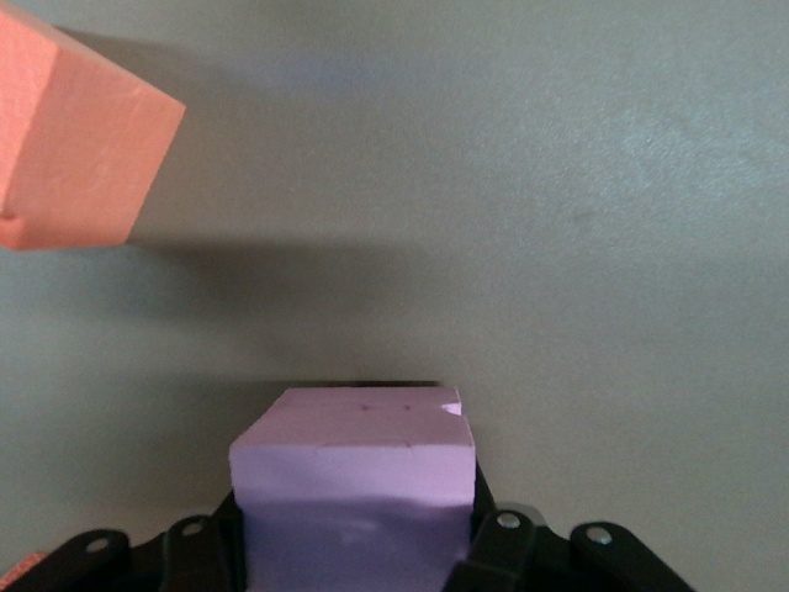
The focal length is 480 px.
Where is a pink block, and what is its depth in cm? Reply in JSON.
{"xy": [354, 477], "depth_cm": 11.3}
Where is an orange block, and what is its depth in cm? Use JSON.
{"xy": [86, 128], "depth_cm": 13.6}
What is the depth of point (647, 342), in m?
0.176
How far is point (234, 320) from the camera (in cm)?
18.8
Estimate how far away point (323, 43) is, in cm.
16.9
